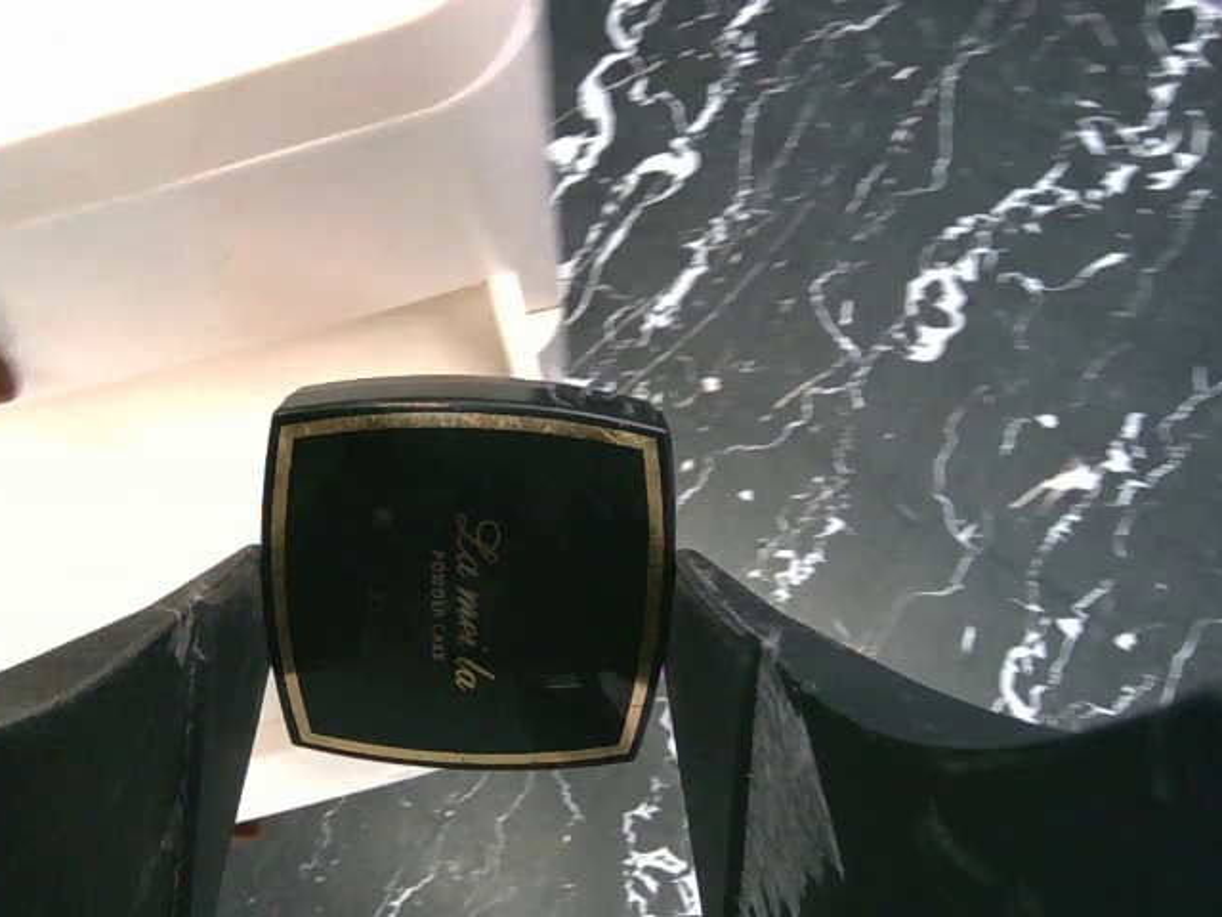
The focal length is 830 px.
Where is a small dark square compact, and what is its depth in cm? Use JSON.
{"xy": [466, 497], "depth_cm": 12.9}
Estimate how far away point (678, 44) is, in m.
0.374
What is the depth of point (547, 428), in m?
0.127
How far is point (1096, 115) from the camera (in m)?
0.352
